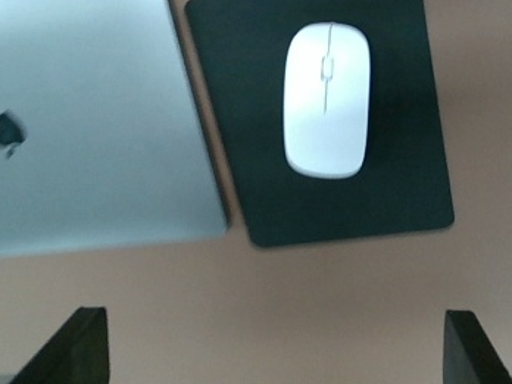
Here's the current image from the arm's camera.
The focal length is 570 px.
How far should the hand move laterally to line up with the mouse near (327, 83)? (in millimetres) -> right: 19
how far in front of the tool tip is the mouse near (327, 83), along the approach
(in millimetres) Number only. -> 229
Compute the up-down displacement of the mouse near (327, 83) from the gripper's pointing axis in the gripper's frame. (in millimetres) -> up: 59
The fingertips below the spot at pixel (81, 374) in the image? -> no
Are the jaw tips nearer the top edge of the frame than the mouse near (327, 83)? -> no
